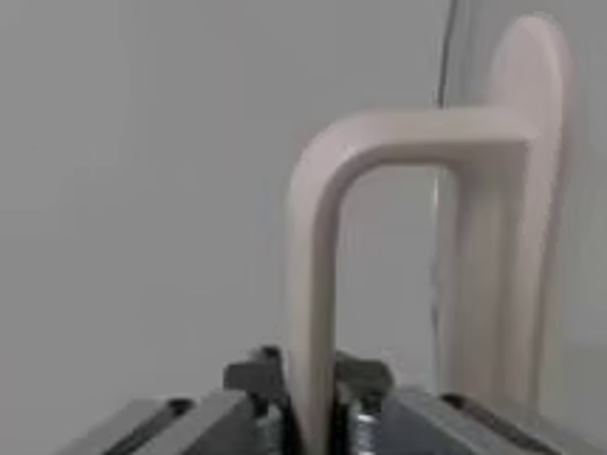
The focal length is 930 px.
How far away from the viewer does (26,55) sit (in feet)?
1.811

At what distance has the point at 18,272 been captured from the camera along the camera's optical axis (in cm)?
61.1

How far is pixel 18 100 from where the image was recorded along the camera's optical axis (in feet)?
1.853

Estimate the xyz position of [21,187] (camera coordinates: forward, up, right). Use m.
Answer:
(0.589, 0.026, -0.182)

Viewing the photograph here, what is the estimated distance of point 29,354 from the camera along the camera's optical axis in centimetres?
63.3

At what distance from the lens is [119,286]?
2.029 ft

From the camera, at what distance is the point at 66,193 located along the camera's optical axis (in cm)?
59.2

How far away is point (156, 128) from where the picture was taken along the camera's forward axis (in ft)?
1.888

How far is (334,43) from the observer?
21.78 inches

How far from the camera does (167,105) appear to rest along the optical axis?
0.569 meters
